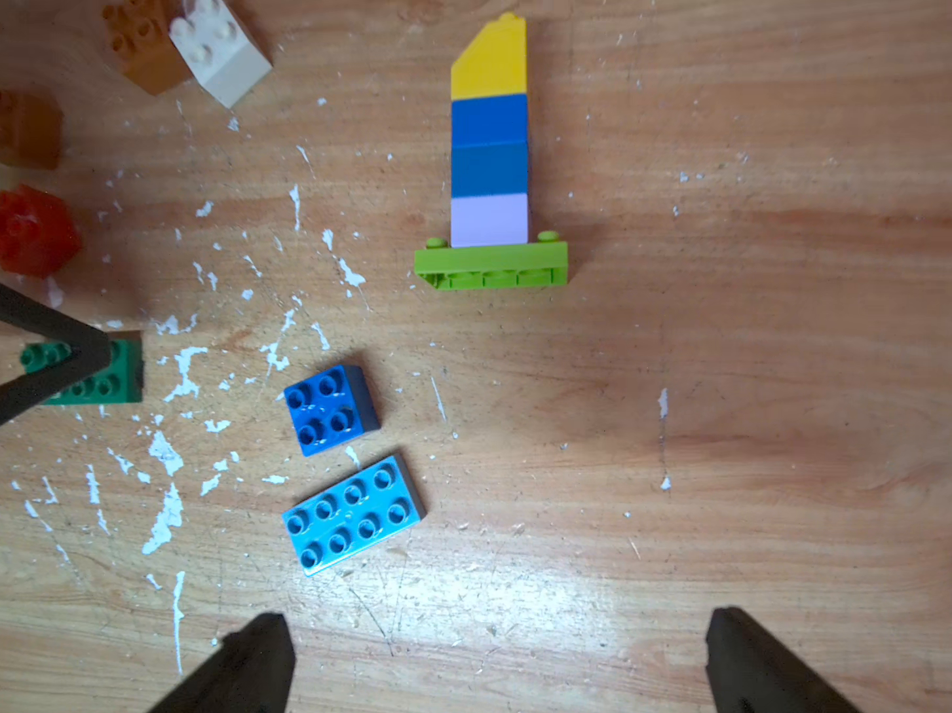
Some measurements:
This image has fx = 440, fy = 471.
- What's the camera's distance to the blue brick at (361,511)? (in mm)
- Roughly 209 mm from the viewpoint.
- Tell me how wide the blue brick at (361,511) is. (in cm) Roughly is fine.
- 3 cm
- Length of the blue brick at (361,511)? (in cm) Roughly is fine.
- I'd guess 7 cm.
